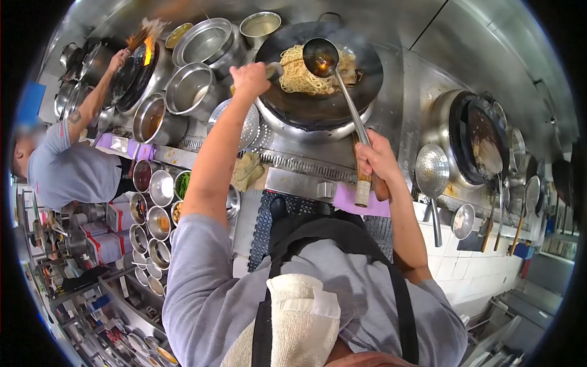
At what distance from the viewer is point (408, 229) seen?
1.187 feet

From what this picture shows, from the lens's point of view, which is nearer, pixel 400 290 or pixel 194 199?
pixel 400 290

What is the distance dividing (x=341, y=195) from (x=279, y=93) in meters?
0.409

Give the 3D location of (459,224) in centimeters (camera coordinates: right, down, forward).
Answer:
(73.7, 18.9, 60.6)

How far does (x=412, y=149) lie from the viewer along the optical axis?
0.655 m

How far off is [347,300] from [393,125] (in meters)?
0.742

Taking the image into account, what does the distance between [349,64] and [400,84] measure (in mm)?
321

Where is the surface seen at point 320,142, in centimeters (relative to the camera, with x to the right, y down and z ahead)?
(9.0, -16.2, 74.0)

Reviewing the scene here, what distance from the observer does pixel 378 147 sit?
0.377m

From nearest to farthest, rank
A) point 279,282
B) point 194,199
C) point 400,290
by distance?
point 279,282, point 400,290, point 194,199

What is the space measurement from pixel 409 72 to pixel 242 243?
1575mm

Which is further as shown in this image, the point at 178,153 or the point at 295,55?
the point at 178,153

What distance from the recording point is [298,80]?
0.594m

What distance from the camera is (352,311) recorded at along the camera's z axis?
0.611 feet

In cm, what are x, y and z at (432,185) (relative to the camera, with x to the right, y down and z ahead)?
(61.3, 1.3, 69.5)

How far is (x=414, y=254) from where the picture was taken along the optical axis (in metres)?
0.354

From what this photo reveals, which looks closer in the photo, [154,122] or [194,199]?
[194,199]

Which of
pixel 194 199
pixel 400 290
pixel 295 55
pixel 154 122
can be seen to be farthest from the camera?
pixel 154 122

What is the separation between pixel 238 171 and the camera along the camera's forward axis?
2.113ft

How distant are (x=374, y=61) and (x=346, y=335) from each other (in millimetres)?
720

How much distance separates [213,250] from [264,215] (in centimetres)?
114.9

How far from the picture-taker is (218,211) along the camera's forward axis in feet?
1.039

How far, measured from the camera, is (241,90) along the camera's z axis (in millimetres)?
377
